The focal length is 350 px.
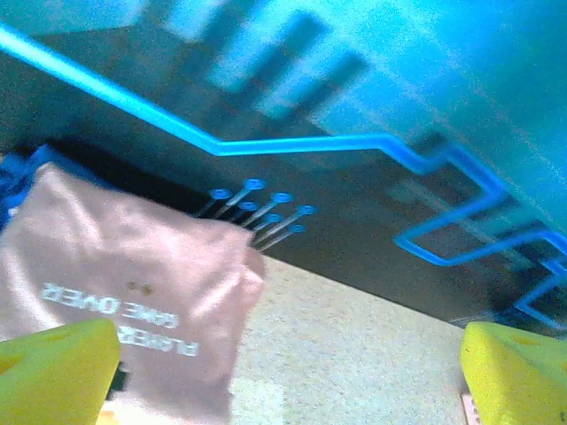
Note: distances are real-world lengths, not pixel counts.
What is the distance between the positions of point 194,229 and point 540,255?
0.469 meters

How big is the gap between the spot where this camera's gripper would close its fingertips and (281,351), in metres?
0.387

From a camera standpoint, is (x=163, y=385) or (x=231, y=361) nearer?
(x=163, y=385)

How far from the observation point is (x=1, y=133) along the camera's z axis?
0.317 m

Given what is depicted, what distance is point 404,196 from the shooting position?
0.375 meters

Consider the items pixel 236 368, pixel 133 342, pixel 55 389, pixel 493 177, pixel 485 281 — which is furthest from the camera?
pixel 485 281

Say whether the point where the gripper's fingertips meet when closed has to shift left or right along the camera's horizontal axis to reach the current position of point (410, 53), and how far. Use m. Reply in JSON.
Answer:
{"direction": "right", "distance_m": 0.087}

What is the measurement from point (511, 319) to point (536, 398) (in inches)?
31.51

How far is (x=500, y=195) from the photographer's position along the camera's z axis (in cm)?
36.8

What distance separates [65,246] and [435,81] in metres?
0.317

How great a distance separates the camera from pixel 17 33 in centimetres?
23.5

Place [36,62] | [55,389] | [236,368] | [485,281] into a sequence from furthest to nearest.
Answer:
[485,281] > [236,368] > [36,62] > [55,389]

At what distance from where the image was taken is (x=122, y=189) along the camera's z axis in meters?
0.381

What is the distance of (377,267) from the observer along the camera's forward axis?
527mm

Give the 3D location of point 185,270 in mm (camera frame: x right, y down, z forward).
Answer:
(-98, 58, 344)

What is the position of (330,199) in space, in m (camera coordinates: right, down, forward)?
(0.052, -0.014, 0.385)

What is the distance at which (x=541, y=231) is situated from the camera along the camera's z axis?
426 mm

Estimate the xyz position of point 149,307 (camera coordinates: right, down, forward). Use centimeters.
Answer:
(-12.0, 8.6, 30.8)

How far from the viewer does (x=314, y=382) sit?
1.522 feet

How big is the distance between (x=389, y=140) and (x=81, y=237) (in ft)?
0.914

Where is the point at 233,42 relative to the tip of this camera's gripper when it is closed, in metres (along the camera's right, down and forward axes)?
(-0.036, -0.150, 0.142)

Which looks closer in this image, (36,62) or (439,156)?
(36,62)

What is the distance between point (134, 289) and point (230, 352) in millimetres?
119

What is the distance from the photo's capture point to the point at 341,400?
480 millimetres

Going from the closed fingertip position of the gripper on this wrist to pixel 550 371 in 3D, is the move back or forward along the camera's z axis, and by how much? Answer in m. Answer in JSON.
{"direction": "back", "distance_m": 0.029}

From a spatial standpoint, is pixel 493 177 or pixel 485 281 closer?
pixel 493 177
